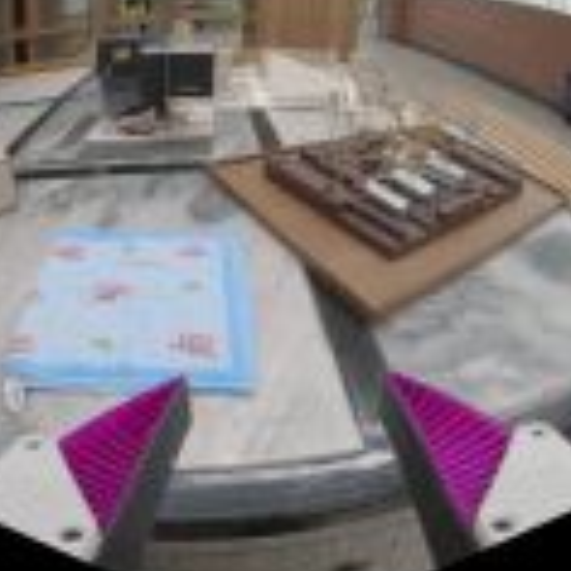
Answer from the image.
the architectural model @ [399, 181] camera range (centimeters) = 63.2
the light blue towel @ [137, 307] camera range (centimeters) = 44.6
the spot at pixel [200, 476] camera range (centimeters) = 30.9
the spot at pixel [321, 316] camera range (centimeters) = 46.3
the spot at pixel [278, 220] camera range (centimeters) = 60.2
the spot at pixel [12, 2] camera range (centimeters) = 239.8
